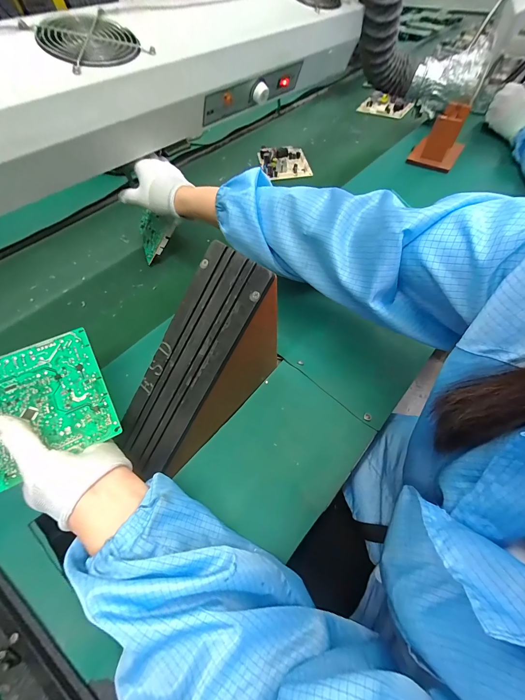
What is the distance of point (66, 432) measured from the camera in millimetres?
291

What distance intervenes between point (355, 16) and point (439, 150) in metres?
0.333

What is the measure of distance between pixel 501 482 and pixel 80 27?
0.643 m

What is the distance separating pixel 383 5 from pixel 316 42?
0.177 metres

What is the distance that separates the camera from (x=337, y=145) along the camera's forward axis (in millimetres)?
815

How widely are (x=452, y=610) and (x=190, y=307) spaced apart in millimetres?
306

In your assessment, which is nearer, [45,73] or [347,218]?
[347,218]

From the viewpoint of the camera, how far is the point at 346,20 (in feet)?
1.710

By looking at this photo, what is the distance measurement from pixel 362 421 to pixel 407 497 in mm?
99

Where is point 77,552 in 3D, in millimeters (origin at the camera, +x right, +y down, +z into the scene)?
(-154, 168, 232)

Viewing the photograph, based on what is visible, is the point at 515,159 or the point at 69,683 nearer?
the point at 69,683

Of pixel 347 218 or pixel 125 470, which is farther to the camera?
pixel 347 218

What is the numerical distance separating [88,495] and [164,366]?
12.8cm

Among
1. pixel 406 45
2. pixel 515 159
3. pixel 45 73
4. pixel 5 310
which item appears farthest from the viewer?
pixel 406 45

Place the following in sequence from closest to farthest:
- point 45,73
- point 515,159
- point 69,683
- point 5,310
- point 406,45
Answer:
point 69,683, point 45,73, point 5,310, point 515,159, point 406,45

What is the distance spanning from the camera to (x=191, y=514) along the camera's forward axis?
0.255 meters

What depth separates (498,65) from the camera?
0.777 meters

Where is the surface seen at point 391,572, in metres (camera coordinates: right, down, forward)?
(0.112, 0.193, 0.242)

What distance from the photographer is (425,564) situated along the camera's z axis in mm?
222

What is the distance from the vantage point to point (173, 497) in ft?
0.823

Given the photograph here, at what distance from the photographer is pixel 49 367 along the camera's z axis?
31.9cm

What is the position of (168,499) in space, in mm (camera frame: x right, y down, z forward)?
(-83, 132, 247)

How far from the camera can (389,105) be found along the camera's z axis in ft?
2.746
